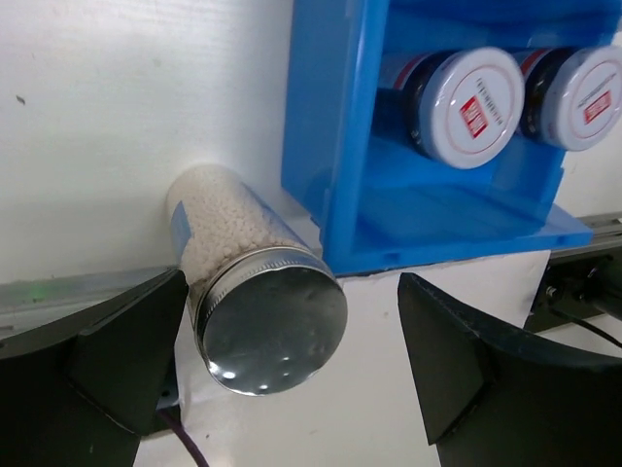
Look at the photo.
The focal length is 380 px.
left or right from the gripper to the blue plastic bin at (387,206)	Right
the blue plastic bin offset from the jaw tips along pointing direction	4.1 inches
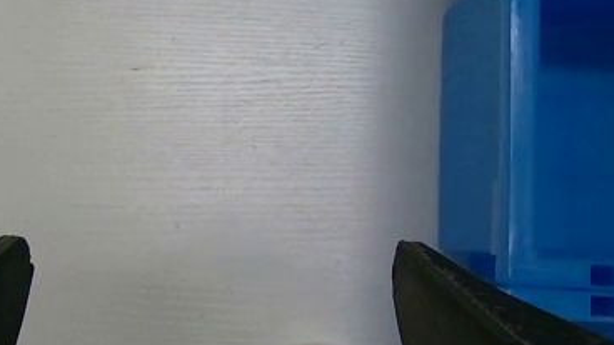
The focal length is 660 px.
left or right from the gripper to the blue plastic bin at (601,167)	Right
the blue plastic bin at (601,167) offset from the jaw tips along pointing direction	5.6 inches
